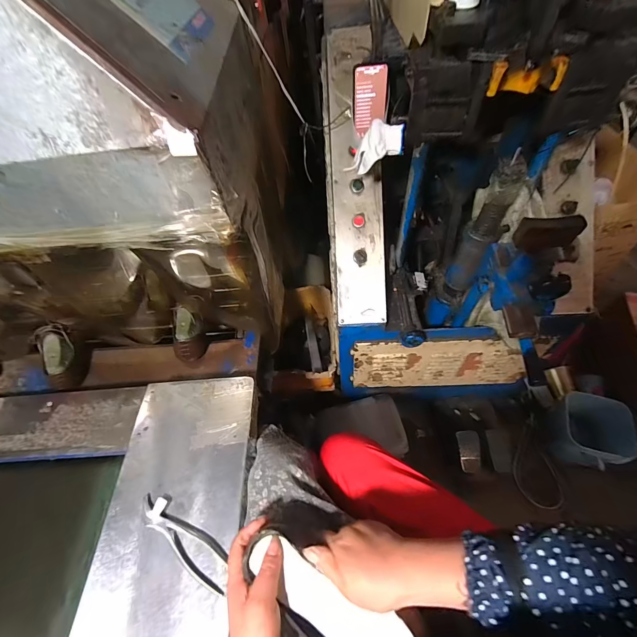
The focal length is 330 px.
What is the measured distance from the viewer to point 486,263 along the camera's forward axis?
67.0 centimetres

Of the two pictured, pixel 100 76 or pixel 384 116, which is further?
pixel 384 116

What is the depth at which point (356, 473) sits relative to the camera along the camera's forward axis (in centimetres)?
53.8

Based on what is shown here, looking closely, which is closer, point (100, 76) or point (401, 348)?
point (100, 76)

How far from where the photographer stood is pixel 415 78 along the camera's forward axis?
56.1 centimetres

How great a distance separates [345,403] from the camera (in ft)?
4.07

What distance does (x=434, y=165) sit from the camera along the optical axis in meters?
0.99

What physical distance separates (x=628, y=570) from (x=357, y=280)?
0.69m

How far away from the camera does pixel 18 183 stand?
43.2cm

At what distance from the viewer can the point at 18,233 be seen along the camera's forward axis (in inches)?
19.30

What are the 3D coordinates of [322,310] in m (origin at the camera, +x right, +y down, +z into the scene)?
(0.017, -0.030, 1.323)

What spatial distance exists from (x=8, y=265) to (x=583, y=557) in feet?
2.80

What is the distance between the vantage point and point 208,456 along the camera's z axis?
0.57m

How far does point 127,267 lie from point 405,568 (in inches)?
26.13

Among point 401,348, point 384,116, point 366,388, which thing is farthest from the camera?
point 366,388

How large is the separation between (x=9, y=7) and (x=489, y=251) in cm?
75.7

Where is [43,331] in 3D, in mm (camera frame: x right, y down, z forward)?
(-643, 31, 764)

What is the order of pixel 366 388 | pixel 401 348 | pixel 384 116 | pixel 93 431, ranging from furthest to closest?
pixel 366 388
pixel 401 348
pixel 384 116
pixel 93 431

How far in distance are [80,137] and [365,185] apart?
619 millimetres

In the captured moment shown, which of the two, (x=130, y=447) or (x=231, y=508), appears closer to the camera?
(x=231, y=508)

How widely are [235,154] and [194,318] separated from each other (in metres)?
0.38

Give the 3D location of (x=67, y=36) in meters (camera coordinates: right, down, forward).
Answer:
(-0.258, -0.290, 0.336)

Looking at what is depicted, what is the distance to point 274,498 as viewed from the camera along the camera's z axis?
1.572 ft
